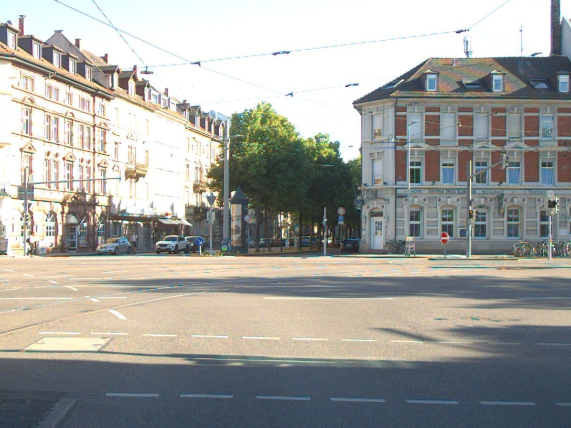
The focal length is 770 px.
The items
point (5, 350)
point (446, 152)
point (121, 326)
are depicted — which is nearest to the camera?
point (5, 350)

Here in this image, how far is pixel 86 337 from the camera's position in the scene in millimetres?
10088

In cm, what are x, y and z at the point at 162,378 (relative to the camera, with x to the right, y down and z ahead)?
(-123, 158, 767)

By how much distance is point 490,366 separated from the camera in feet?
29.5

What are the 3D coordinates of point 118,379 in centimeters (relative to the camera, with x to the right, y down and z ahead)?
(-164, 156, 751)

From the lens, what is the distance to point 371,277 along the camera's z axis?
77.5 ft

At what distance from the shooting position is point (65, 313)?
13014mm

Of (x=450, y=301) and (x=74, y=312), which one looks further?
(x=450, y=301)

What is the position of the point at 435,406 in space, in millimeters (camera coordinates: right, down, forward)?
(1323, 1629, 6917)

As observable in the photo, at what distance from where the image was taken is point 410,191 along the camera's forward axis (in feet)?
192

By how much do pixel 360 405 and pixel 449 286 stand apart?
47.3ft

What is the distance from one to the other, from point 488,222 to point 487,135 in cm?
626

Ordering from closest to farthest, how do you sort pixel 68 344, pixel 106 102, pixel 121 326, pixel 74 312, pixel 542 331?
1. pixel 68 344
2. pixel 121 326
3. pixel 542 331
4. pixel 74 312
5. pixel 106 102

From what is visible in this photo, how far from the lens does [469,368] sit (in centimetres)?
880

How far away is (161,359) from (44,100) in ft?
192

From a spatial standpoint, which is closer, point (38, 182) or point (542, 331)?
point (542, 331)

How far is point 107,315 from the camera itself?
41.9ft

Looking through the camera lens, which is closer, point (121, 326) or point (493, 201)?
point (121, 326)

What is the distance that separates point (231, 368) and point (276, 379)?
27.5 inches

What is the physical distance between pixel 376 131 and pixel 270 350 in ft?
187

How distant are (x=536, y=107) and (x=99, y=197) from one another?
39.5 meters

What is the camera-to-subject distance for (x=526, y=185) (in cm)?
5920

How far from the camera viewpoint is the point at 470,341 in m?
11.0
